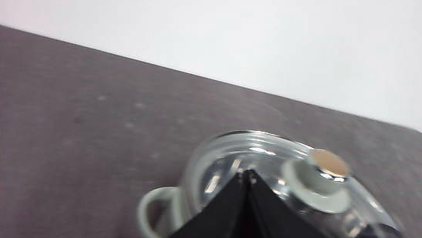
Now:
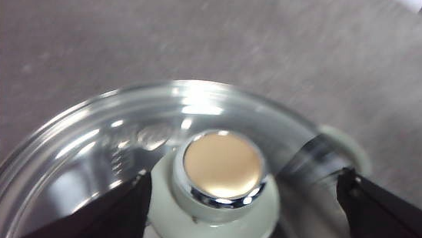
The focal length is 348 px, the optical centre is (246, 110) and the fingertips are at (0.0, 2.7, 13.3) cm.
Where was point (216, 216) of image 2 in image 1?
[320, 184]
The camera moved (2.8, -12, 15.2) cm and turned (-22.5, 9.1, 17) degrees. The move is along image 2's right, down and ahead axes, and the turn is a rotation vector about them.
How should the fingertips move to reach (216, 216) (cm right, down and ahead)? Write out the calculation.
In image 1: (320, 184)
Lens distortion: small
With the camera's turn undone = (320, 184) rotated by (22.5, -9.1, -17) degrees = (262, 31)
Shift in y = 31 - 216 = -185 px
Pixels from centre = 31 - 110 = -79 px
Depth = (focal length * move down - pixels from centre * move ahead) / shift = (348 * (-12) - (-79) * 15.2) / (-185) = (-4176 - (-1200.8)) / (-185) = -2975.2 / (-185) = 16.1 cm
Right of the camera = (x - centre x) * depth / focal length = (216 - 246) * 16.1 / 348 = -1.4 cm
Down from the camera = (y - centre y) * depth / focal length = (216 - 110) * 16.1 / 348 = 4.9 cm
Offset = (right, down, depth) - fingertips = (-1.4, 4.9, 16.1) - (0.0, 2.7, 13.3) = (-1.4, 2.2, 2.8) cm
Would the fingertips close on that exact spot? no
